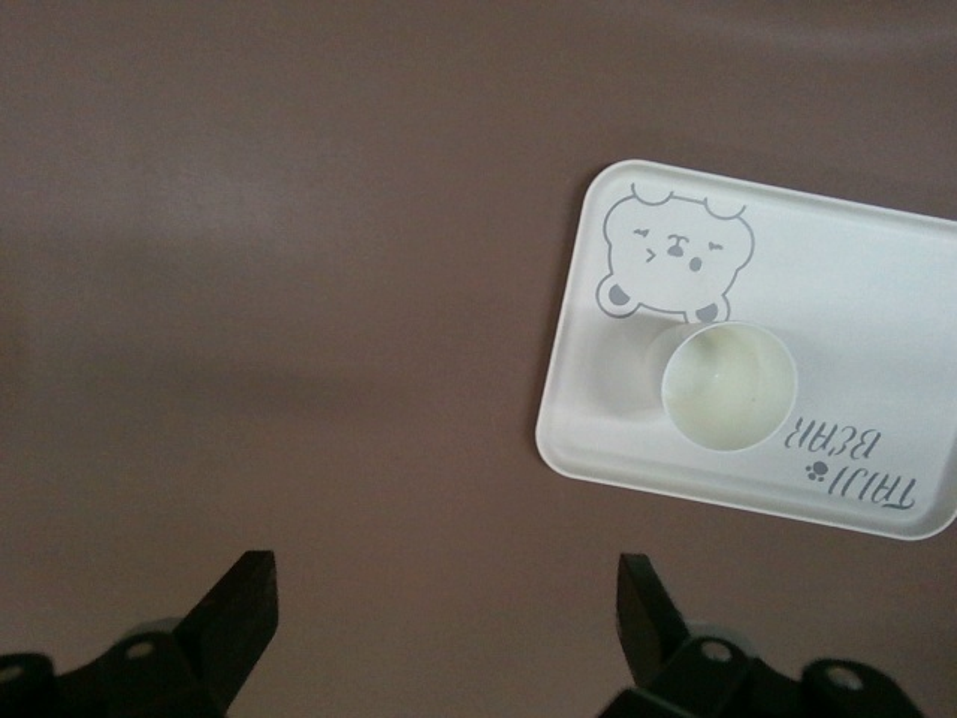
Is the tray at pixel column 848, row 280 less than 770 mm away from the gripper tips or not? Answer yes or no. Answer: Yes.
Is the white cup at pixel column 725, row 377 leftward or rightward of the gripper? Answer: Relative to the gripper, the white cup at pixel column 725, row 377 is on the right.
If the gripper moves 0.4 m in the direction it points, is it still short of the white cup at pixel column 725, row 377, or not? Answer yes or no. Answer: No.
